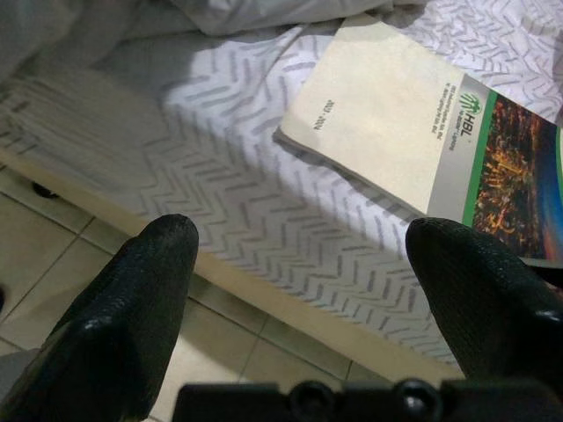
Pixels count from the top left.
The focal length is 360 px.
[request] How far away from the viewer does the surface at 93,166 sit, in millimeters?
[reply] 384 mm
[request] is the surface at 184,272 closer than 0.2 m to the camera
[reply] yes
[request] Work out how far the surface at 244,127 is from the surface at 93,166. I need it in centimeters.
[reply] 19.8 cm
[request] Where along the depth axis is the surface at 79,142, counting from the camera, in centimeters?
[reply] 36.1 cm
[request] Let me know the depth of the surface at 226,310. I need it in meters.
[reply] 0.656 m
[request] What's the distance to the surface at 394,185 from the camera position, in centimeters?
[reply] 30.1 cm
